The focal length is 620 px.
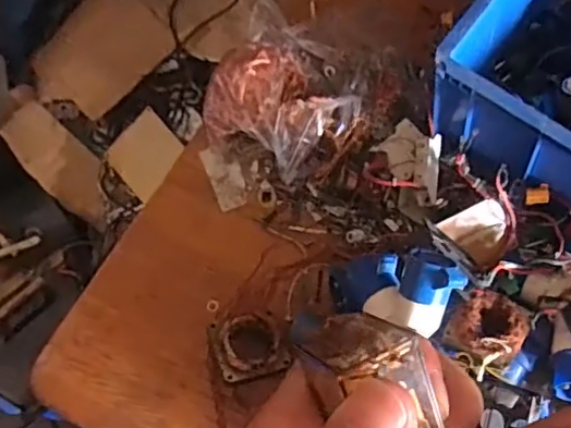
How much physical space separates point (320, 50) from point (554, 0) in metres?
0.35

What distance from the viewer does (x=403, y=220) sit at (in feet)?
2.70

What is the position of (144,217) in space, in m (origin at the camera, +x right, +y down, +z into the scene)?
(-0.181, 0.013, 0.910)

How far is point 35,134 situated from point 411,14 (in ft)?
2.49

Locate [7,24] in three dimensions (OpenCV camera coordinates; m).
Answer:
(-0.590, -0.399, 1.643)

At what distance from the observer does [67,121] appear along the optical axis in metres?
1.39

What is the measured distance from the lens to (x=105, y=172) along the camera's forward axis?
4.333ft

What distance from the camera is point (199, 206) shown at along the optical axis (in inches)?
35.84

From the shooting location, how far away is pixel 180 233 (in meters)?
0.91

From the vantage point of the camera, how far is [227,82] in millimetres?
877

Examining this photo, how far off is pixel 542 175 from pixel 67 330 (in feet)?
2.14

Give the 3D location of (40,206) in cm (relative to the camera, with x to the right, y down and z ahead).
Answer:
(-44.9, 0.1, 133.1)

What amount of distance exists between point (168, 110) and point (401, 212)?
0.64 m

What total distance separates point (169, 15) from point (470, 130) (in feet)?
2.67

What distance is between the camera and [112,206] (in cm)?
130.6

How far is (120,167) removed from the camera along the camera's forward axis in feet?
4.29

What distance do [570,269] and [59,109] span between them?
42.11 inches

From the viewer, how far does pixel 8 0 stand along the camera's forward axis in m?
1.62
